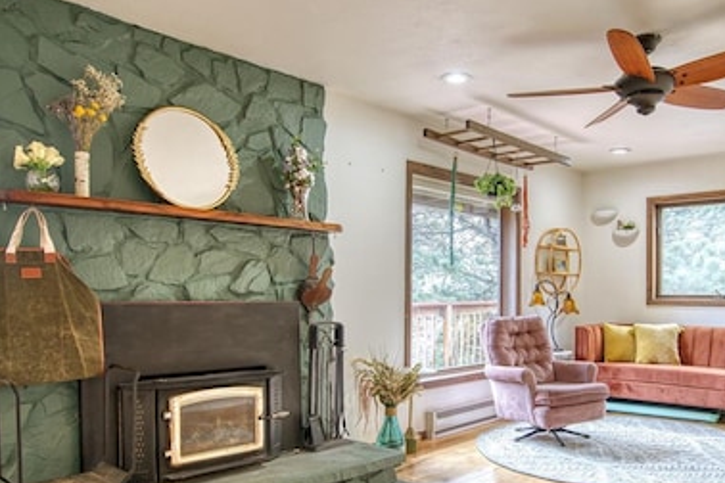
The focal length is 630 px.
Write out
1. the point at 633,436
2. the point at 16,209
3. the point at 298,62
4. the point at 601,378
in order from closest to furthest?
the point at 16,209 → the point at 298,62 → the point at 633,436 → the point at 601,378

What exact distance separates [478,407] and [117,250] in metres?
3.38

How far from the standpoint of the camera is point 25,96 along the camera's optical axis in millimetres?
3108

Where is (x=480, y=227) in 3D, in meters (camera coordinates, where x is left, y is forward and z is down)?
(-1.12, 5.83, -0.13)

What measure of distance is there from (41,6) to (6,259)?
4.01ft

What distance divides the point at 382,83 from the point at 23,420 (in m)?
2.77

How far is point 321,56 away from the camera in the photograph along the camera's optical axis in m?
3.79

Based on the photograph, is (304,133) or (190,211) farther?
(304,133)

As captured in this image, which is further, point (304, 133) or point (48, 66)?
point (304, 133)

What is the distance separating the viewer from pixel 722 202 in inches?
236

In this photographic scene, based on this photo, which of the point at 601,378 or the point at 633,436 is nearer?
the point at 633,436

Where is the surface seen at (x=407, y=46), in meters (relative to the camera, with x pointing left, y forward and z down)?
(-0.26, 3.57, -1.06)

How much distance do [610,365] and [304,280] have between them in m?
3.39

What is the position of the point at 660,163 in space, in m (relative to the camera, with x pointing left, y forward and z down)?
(-3.13, 6.38, -0.81)

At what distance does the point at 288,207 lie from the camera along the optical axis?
405cm

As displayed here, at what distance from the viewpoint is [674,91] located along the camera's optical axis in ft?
10.4

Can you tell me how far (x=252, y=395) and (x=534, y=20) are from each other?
7.98 feet

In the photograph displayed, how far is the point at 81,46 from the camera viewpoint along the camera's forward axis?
329 cm

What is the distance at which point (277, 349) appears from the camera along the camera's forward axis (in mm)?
3782

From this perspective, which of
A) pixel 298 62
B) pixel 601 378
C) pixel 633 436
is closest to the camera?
pixel 298 62

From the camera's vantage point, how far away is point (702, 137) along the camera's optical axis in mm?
5300

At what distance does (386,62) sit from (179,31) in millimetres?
1136

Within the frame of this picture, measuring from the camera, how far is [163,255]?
3448mm
